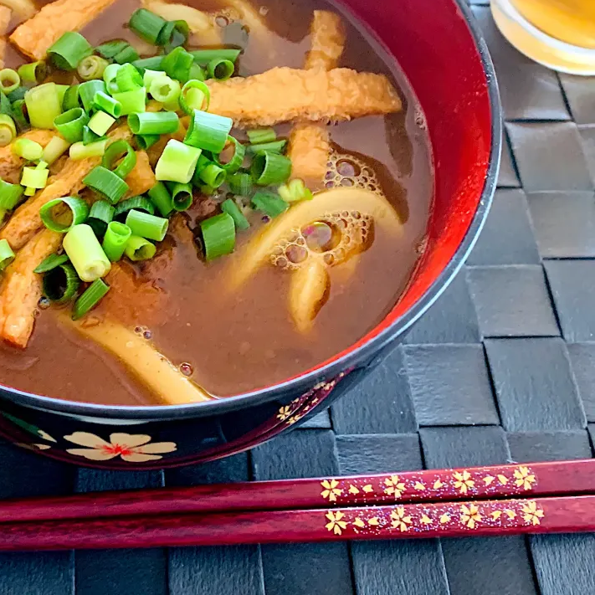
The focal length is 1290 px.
the fried tofu strip located at column 302, row 96 camera distance: 305 millimetres
camera range to point column 381, row 77: 313 millimetres
the chopped green onion located at column 85, row 253 distance from viewpoint: 275 millimetres
